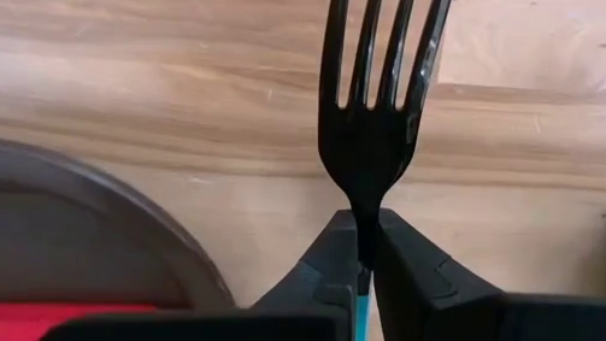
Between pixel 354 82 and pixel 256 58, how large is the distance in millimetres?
35

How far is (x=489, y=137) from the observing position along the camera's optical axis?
0.398ft

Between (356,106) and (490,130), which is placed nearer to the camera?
(356,106)

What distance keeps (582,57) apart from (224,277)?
0.135 m

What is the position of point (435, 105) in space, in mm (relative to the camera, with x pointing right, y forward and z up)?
(41, 118, 20)

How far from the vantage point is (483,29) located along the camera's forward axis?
11.1 centimetres

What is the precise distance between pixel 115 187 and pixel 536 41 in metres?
0.128

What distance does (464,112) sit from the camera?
0.390ft

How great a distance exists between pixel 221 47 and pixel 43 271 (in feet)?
0.310

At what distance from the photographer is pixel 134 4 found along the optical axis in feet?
0.363

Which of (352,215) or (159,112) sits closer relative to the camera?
(352,215)

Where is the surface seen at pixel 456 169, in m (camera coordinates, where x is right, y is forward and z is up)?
(0.050, 0.124, 0.000)

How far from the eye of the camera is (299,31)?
0.369 feet

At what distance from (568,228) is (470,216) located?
36 mm

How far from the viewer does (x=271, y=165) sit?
124 mm

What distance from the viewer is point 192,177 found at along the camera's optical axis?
0.126 m

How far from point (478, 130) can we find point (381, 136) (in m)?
0.043

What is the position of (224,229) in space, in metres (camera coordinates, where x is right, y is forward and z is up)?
(-0.026, 0.131, -0.019)

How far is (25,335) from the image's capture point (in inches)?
5.15

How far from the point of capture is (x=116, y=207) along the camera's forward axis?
0.107 m

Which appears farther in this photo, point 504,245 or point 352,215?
point 504,245
